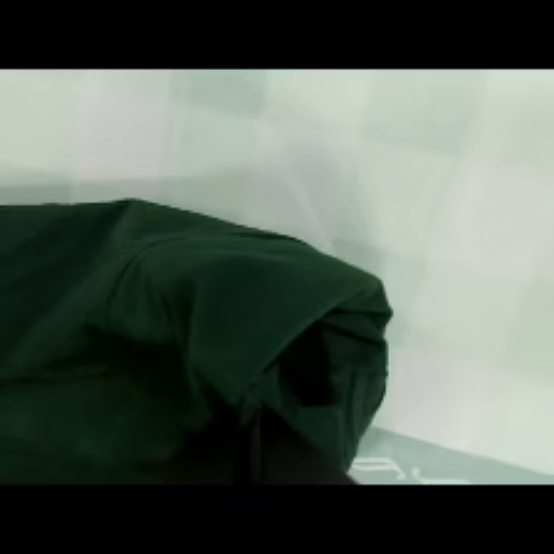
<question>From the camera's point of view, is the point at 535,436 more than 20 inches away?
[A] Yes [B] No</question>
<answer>B</answer>
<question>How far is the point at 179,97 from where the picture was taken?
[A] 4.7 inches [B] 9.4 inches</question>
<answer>B</answer>
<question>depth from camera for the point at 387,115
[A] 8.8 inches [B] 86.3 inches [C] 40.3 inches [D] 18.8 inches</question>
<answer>A</answer>
